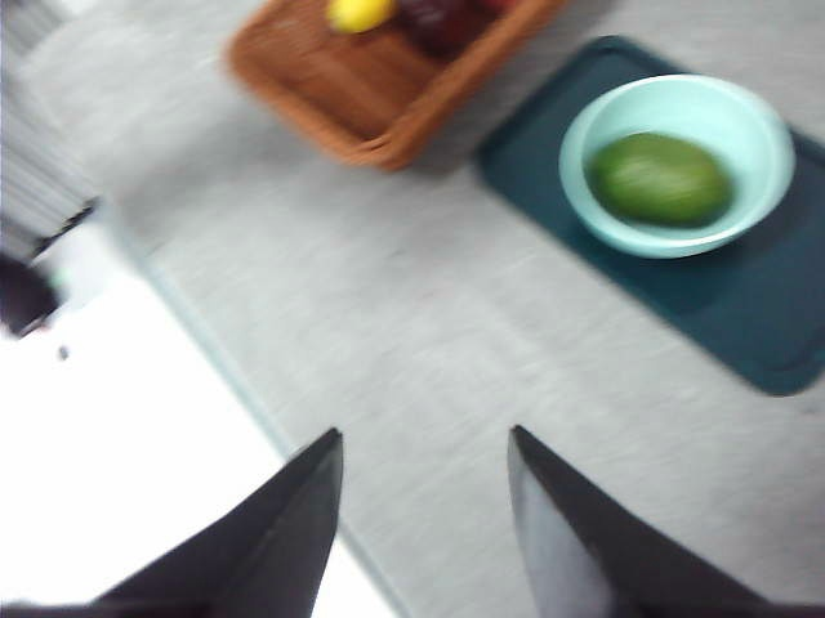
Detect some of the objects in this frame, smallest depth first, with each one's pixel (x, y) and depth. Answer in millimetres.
1. green avocado: [654, 178], 353 mm
2. light blue bowl: [752, 142], 354 mm
3. dark teal tray: [756, 303], 360 mm
4. brown basket: [377, 98], 487 mm

